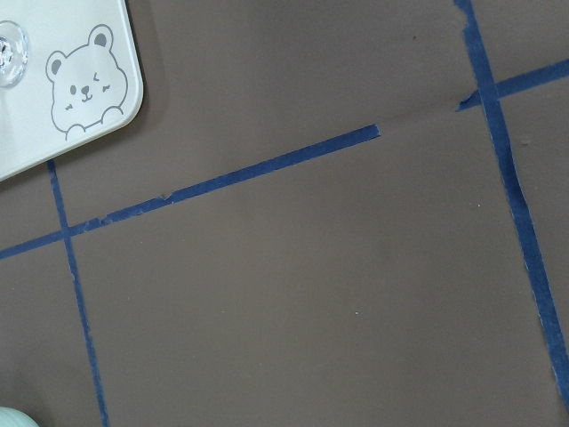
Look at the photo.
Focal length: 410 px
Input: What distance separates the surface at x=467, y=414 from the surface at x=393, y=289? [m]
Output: About 0.093 meters
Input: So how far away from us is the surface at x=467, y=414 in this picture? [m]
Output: About 0.273 meters
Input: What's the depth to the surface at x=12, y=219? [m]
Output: About 0.448 meters
